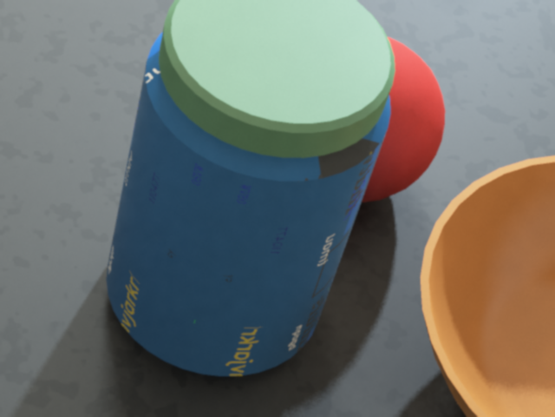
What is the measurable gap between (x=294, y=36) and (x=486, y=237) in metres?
0.141

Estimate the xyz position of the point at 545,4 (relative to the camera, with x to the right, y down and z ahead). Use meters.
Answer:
(0.124, -0.094, 0.744)

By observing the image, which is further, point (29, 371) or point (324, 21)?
point (29, 371)

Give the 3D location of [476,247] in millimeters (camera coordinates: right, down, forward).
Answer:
(74, 14, 600)

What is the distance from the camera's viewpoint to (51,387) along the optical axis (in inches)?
21.84

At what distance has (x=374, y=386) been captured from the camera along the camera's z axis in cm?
58.2

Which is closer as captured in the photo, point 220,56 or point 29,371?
point 220,56

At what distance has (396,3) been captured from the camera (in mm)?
724

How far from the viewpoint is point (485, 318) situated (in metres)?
0.601

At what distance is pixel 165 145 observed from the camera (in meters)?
0.499

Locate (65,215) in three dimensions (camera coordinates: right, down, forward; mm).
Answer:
(-79, 3, 606)

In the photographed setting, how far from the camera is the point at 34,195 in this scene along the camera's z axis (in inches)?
23.97

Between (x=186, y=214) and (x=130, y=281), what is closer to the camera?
(x=186, y=214)

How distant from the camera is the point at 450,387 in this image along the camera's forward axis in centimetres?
53.8

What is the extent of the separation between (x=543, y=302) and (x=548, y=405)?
0.047 metres

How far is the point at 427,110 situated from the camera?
606 mm

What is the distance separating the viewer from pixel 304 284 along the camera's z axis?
53.8 cm

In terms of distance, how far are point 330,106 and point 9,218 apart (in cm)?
16.6

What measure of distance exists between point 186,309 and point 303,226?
0.057 metres

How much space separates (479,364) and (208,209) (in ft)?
0.458

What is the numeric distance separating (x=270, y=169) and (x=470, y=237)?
0.436 feet
